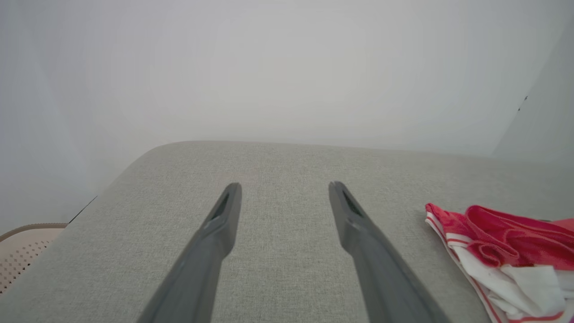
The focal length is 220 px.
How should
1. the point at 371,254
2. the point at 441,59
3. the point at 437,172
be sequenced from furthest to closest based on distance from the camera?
the point at 441,59 > the point at 437,172 > the point at 371,254

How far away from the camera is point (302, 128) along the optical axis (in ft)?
1.960

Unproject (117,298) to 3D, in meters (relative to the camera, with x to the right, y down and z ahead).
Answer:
(-0.156, 0.133, 0.191)

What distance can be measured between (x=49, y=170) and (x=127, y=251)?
23.67 inches

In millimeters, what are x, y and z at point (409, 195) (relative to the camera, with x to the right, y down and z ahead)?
(178, 59, 314)

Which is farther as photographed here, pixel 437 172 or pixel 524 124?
pixel 524 124

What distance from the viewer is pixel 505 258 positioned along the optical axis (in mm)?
205

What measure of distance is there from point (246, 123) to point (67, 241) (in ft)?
1.382

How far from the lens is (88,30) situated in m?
0.457

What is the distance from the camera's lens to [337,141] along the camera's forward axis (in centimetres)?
61.9

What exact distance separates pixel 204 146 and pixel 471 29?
0.651 metres

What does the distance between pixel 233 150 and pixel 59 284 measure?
0.944ft

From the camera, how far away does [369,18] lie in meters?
0.467

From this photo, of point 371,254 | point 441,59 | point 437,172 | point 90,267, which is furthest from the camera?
point 441,59

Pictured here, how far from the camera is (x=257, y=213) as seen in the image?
0.279 meters

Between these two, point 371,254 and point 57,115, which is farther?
point 57,115

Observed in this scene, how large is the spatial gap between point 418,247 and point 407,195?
91 mm

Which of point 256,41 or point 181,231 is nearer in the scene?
point 181,231

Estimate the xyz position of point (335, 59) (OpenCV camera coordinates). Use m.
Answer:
(0.115, -0.222, 0.510)

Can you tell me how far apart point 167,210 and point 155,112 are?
15.06 inches

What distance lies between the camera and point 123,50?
1.586 ft

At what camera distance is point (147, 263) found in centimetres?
22.1

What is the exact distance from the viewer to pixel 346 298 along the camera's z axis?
0.648ft
